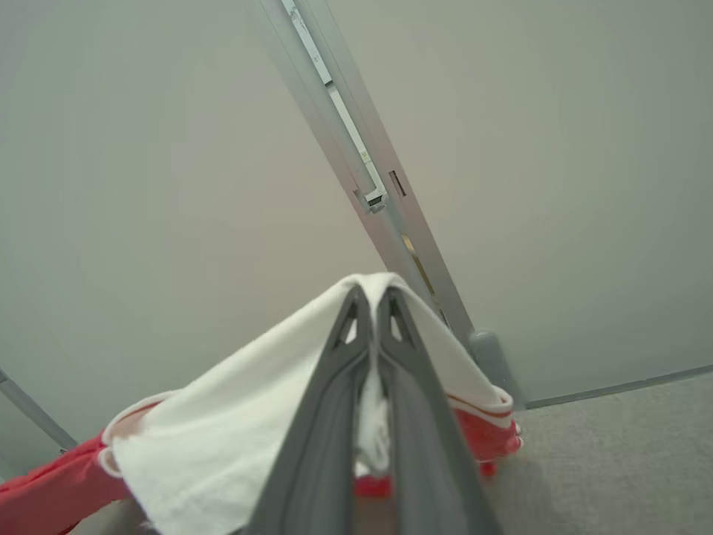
How far is pixel x=298, y=56 from where the picture was taken? Use mm. -> 419
Tell me the distance between pixel x=142, y=53 and pixel x=98, y=303. Use mm. -> 458
Estimate the distance between the camera and pixel x=142, y=53. Use mm. -> 453
From this vantage point, how far off is pixel x=370, y=250? Use mm. -> 513
Distance of pixel x=388, y=169 from the lens? Use mm. -> 456
So how far away from us is pixel x=590, y=273 in this picture? Use mm. -> 454
is pixel x=267, y=43 nearer to camera compared to pixel x=98, y=303 -> Yes.
